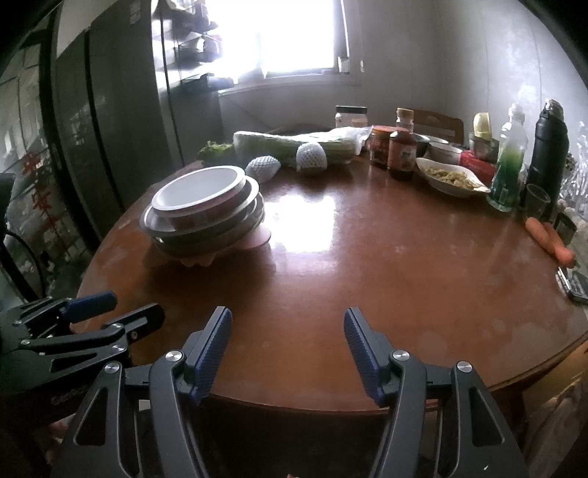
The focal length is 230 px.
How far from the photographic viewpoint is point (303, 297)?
0.211m

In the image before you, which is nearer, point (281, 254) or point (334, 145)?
point (281, 254)

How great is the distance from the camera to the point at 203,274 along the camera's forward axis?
244 millimetres

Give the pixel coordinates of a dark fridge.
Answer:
(92, 121)

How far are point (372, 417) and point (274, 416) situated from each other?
69 millimetres

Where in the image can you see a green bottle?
(509, 177)

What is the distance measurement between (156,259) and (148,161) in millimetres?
929

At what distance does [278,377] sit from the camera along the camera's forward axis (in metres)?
0.152

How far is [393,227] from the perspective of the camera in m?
0.290

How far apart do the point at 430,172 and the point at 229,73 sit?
4.758 feet

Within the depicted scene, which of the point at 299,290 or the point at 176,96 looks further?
the point at 176,96

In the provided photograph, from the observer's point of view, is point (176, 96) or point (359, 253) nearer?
point (359, 253)

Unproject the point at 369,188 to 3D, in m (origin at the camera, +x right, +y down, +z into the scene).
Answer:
(0.145, -0.115, 0.388)

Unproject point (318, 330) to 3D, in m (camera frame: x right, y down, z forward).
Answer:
(0.024, 0.066, 0.182)

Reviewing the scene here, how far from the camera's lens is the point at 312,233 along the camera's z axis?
28.9cm

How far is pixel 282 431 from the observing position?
0.120 metres

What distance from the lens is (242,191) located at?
0.730 ft

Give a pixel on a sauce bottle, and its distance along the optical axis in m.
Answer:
[402,150], 0.383 m

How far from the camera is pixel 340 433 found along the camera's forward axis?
11.5 cm

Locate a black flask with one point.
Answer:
[547, 146]

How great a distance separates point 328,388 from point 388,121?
152.8 cm
